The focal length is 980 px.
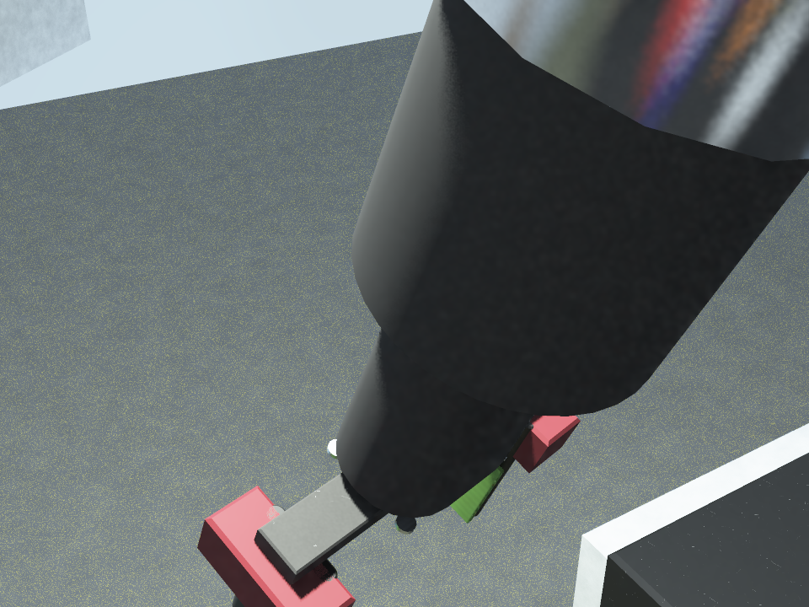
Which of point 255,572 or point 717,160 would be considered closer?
point 717,160

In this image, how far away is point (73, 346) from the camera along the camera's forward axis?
238.2cm

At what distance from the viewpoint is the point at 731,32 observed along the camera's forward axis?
4.37 inches

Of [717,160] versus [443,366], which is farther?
[443,366]

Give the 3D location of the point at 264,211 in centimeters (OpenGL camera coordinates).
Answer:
(-43.1, 28.4, -300.0)

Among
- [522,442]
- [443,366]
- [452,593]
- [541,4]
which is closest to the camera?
[541,4]

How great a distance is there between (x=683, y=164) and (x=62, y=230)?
2.965 m

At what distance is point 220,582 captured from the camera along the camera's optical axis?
1750mm

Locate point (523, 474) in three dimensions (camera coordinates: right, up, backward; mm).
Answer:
(243, -348, -1990)

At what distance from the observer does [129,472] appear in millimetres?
1999

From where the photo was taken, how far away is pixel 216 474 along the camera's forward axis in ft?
6.540

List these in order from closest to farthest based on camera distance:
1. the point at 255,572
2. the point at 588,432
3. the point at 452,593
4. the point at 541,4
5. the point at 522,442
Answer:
the point at 541,4
the point at 255,572
the point at 522,442
the point at 452,593
the point at 588,432

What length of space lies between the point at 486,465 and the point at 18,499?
6.268ft

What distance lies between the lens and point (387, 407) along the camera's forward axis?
0.201 meters

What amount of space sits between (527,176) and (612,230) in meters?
0.015

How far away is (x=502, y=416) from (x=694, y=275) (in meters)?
0.061

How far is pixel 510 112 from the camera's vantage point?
136 millimetres

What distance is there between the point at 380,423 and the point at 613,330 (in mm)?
65

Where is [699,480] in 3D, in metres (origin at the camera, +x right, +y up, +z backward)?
(0.496, -0.297, -1.645)

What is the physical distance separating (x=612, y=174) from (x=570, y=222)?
10mm

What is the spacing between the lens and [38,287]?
8.592 feet

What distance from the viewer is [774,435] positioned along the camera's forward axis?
2090 millimetres
